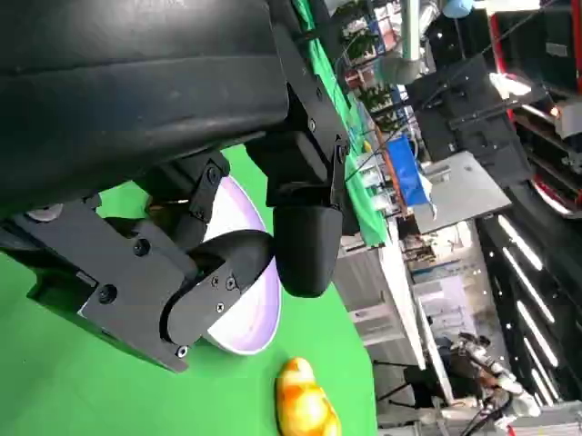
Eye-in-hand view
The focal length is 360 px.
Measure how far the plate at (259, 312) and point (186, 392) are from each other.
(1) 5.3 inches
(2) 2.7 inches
1

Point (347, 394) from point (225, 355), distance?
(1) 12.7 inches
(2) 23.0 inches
1

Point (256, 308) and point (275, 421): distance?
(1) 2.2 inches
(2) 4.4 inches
2

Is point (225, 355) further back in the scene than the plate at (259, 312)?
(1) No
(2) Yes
1

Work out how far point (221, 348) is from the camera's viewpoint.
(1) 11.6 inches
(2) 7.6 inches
1

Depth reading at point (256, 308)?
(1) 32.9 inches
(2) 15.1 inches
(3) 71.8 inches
2

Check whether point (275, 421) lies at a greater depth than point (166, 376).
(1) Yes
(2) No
1

